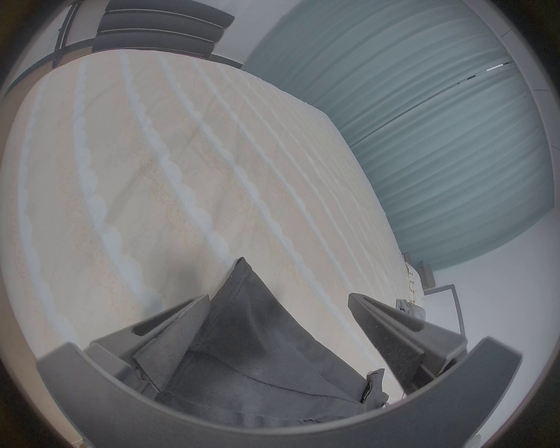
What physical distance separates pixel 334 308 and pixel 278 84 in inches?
74.77

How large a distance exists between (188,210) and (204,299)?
8.3 centimetres

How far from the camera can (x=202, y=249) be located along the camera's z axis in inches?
5.02

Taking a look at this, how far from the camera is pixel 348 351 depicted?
210 millimetres

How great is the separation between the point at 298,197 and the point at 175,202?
0.19m

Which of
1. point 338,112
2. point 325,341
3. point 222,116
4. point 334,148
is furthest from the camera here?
point 338,112

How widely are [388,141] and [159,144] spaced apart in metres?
1.54

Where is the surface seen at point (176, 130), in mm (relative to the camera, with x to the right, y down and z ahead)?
(-125, -114, 142)

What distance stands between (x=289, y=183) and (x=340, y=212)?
0.582 feet

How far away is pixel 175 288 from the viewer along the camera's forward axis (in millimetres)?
100

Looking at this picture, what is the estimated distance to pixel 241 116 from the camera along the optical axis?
0.781 feet

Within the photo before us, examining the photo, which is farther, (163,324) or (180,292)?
(180,292)

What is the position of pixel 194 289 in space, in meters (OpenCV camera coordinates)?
(-0.071, 0.055, 0.110)

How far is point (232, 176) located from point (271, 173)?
0.244 feet

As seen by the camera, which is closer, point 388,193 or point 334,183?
point 334,183

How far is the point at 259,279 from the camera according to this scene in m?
0.15

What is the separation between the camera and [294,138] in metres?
0.34

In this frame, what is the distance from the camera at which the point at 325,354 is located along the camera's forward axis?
16.1cm

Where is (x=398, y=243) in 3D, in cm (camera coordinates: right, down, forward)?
(129.9, 21.4, 137.9)

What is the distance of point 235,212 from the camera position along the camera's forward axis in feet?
0.54

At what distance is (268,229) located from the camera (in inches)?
7.44

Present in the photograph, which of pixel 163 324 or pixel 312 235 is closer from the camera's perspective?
pixel 163 324

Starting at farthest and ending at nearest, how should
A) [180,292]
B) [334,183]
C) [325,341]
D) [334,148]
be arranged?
[334,148] → [334,183] → [325,341] → [180,292]
